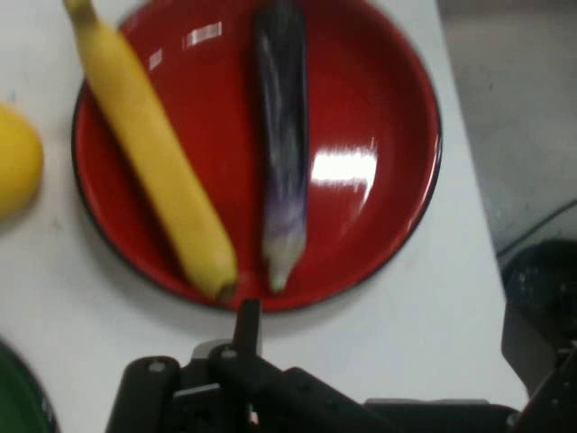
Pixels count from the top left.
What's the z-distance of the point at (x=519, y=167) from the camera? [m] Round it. 1.03 m.
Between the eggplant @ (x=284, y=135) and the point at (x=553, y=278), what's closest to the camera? The eggplant @ (x=284, y=135).
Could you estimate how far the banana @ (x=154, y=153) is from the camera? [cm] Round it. 34 cm.
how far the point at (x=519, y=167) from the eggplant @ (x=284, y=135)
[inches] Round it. 31 in.
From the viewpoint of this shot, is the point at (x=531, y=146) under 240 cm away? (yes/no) Yes.
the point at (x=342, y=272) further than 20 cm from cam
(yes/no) Yes.
